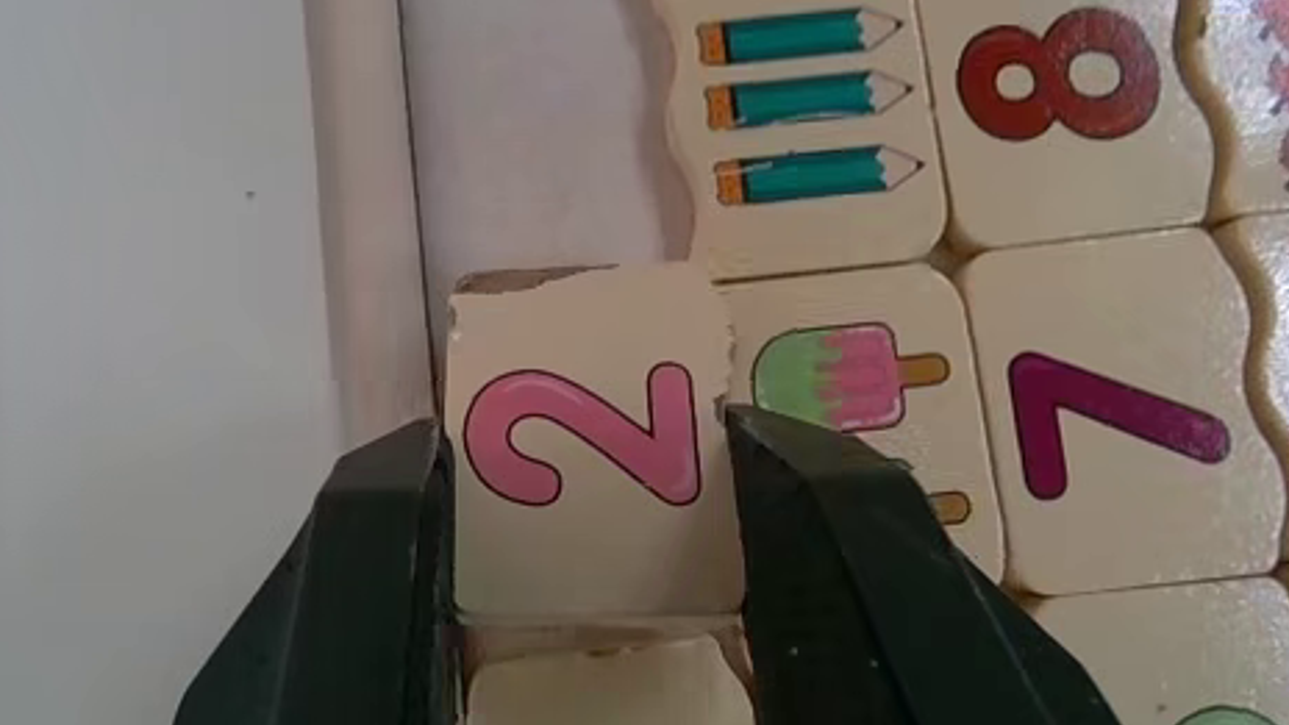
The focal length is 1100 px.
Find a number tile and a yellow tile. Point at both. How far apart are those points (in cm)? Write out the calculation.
Number tile: at (587, 379), depth ~ 10.0 cm
Yellow tile: at (798, 120), depth ~ 11.6 cm
Difference in the image plane ~ 3.6 cm
Depth difference = 11.6 - 10.0 = 1.6 cm
Total distance = sqrt(difference in the image plane**2 + depth difference**2) = sqrt(3.6**2 + 1.6**2) = 3.9 cm
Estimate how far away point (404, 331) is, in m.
0.12
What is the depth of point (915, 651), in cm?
6.5
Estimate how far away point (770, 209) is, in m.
0.12
